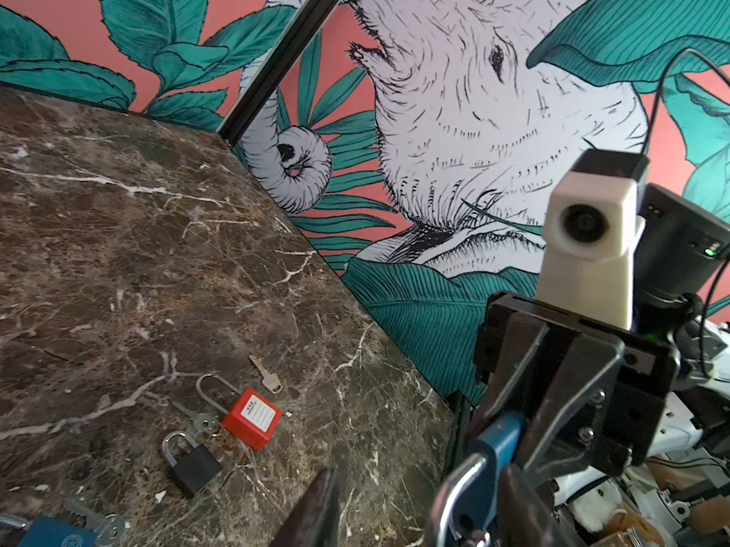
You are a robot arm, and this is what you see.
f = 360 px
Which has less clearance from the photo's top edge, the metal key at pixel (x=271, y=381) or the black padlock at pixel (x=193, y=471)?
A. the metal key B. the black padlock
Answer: A
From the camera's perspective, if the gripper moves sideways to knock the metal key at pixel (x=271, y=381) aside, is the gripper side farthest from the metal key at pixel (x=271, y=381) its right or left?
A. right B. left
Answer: A
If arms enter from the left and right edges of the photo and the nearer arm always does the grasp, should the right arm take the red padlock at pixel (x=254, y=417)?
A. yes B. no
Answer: B
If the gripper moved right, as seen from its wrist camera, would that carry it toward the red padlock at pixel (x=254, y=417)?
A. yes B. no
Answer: B
